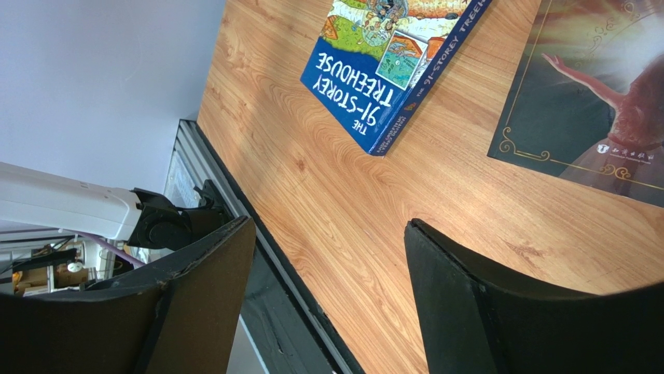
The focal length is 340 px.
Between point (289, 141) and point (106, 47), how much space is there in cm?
41.4

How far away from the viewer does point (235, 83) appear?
0.55 m

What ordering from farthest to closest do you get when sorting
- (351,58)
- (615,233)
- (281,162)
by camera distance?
(281,162) > (351,58) > (615,233)

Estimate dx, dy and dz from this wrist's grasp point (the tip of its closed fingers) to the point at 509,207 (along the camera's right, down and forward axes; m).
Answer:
(0.130, -0.002, 0.086)

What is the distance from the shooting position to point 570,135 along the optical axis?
0.657 feet

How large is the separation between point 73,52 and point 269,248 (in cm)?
48.1

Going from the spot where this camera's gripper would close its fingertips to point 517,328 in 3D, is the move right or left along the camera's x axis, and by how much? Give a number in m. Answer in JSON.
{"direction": "right", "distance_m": 0.034}

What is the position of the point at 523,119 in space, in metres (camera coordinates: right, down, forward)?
(0.130, -0.044, 0.220)

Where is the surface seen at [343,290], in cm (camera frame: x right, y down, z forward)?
(1.7, 11.3, 36.2)

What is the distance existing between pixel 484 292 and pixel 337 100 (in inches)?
11.07

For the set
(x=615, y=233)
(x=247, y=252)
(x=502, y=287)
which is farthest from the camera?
(x=615, y=233)

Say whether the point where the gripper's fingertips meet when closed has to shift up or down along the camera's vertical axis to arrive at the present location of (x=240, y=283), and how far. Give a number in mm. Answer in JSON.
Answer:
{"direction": "down", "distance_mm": 22}

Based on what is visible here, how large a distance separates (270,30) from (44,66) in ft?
1.33

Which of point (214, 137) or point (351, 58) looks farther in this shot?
point (214, 137)

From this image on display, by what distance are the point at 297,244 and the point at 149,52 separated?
47.6 centimetres

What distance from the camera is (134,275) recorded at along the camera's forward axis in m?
0.09

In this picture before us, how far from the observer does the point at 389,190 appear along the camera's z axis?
0.32 meters

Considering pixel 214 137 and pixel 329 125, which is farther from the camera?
pixel 214 137

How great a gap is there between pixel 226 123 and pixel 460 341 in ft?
1.81

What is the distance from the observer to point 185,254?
0.327 feet

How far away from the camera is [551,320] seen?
5.0 centimetres

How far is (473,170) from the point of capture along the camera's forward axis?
25.5 cm

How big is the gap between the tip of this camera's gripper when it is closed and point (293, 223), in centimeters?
28.4

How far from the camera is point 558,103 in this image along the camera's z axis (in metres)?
0.20

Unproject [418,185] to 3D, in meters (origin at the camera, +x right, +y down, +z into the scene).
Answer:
(0.079, -0.001, 0.292)

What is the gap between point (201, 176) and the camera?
2.137 feet

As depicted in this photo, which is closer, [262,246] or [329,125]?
[329,125]
